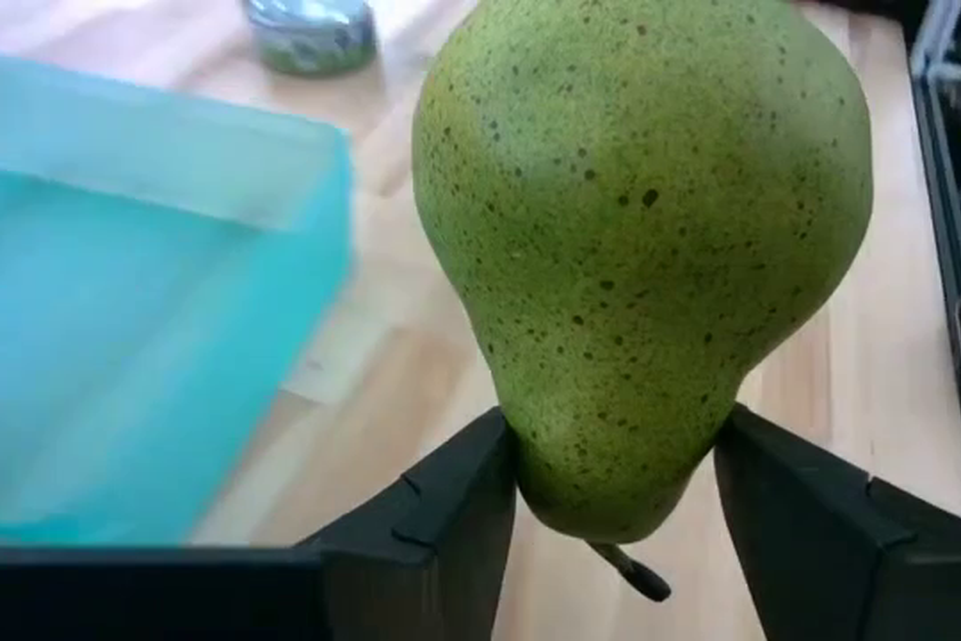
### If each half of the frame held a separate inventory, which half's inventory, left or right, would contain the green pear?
right

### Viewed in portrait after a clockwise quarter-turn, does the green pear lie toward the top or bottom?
bottom

